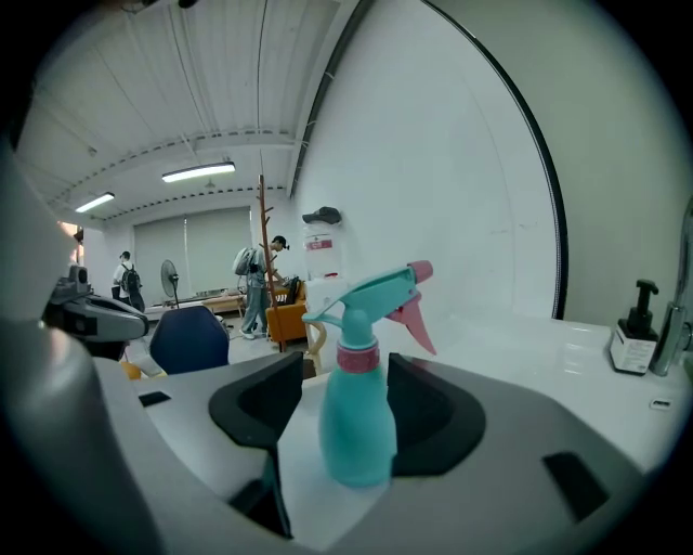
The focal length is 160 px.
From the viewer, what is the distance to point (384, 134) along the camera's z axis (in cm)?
61.2

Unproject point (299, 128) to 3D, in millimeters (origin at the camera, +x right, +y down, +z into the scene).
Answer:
(-622, -1899, 1688)

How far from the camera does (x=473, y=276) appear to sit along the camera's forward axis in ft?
1.261

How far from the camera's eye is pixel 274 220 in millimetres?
3908

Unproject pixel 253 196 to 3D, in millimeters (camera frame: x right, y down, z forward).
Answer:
(-2369, -1942, 3624)

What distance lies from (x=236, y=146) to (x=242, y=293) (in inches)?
124.82

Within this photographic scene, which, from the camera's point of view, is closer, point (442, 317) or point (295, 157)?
point (442, 317)

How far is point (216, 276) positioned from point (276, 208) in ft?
7.791

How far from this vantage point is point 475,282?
14.95 inches

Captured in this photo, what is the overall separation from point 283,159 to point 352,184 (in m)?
2.696

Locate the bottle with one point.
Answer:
(354, 417)

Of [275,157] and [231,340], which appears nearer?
[231,340]

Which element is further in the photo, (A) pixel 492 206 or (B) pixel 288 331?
(B) pixel 288 331

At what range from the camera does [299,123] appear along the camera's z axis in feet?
5.234

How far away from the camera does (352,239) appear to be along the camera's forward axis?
3.487ft

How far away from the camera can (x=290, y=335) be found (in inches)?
69.99

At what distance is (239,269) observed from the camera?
7.319ft

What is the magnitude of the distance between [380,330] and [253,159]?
3.480 metres
